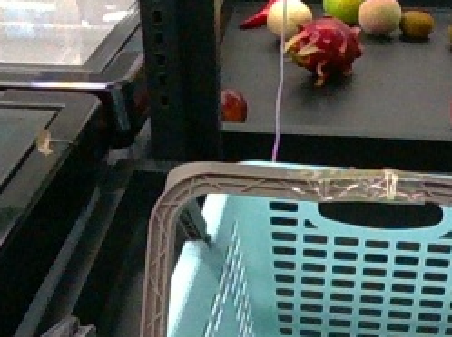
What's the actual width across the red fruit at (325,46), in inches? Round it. roughly 4 in
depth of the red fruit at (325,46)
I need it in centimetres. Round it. I'd say 124 cm.
